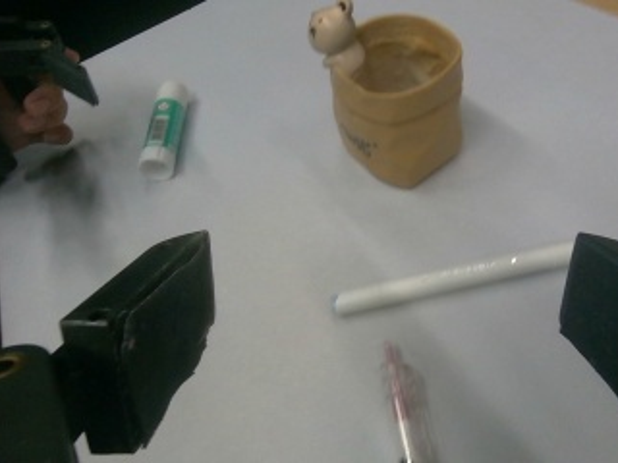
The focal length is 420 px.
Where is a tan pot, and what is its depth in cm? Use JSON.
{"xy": [398, 97], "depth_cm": 21.2}
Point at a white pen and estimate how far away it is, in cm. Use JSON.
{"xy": [518, 265], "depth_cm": 21.7}
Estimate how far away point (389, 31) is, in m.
0.257
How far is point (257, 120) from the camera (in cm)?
34.7
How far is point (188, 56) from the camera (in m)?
0.431
